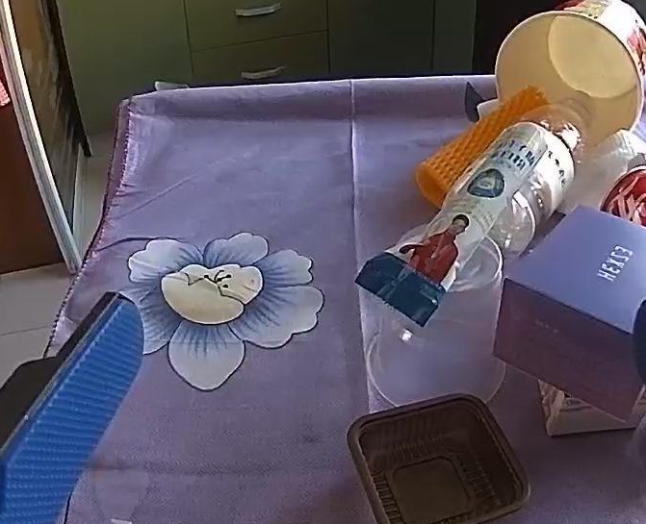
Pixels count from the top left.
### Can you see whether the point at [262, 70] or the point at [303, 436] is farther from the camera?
point at [262, 70]

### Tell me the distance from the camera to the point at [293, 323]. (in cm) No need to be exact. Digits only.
37

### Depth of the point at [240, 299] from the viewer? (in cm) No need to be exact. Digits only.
39

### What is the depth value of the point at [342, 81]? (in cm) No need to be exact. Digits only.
58

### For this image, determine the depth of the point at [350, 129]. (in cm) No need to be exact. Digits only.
55

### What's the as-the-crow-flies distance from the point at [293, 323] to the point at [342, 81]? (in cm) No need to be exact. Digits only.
31

